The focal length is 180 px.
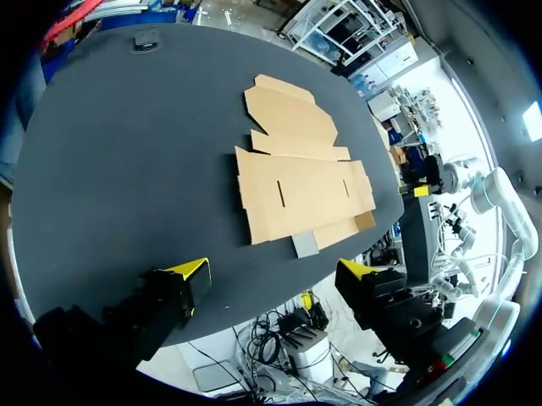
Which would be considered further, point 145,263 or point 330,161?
point 330,161

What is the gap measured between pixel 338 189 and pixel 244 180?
0.751 feet

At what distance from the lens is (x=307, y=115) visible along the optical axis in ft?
1.276

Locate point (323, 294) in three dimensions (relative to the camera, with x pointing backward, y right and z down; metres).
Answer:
(-1.239, 0.402, 0.768)

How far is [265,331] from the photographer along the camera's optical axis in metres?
0.799

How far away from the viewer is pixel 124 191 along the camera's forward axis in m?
0.162

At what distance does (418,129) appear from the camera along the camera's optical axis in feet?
9.744

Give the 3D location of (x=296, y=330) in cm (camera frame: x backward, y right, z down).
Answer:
(-90.0, 15.3, 83.5)

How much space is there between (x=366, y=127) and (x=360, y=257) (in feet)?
4.397

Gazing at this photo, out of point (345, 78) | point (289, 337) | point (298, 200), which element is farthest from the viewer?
point (345, 78)

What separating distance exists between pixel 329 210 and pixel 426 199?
4.782 feet

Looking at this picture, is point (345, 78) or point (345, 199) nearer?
point (345, 199)

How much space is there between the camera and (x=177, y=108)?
0.734ft

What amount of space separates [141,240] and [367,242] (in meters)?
0.453

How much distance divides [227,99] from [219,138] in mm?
91

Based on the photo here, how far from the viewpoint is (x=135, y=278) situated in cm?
14.4

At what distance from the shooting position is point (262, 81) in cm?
33.9

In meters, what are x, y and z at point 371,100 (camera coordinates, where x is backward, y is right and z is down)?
(-3.016, 2.138, -2.134)

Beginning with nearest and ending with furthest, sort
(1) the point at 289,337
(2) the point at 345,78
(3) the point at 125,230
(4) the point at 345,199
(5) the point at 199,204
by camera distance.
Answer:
1. (3) the point at 125,230
2. (5) the point at 199,204
3. (4) the point at 345,199
4. (1) the point at 289,337
5. (2) the point at 345,78

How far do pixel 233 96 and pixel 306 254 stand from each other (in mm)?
306

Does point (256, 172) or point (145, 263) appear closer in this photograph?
point (145, 263)

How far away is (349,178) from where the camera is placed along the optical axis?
0.412 metres

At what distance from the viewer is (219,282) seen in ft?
0.655
